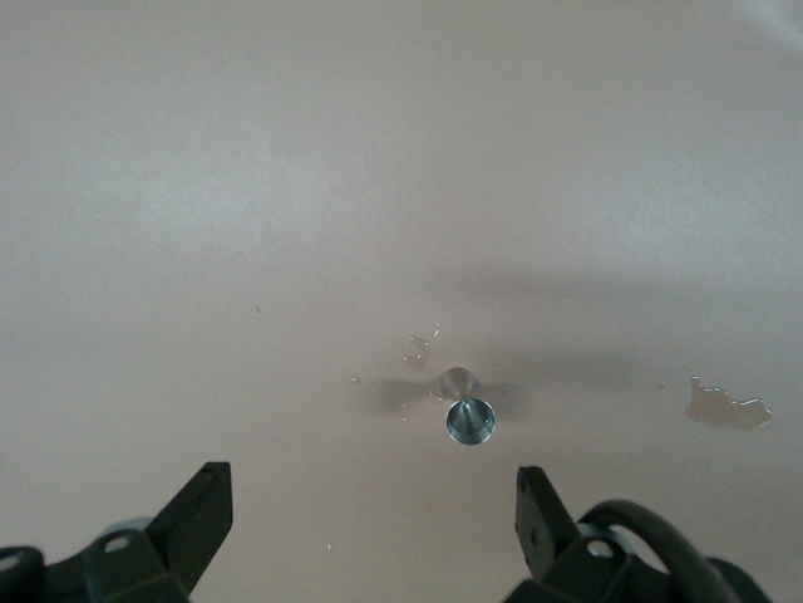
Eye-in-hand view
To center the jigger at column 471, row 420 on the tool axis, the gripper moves 7.4 centimetres right and 7.6 centimetres down.
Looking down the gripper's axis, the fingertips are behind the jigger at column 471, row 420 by 30.8 centimetres.
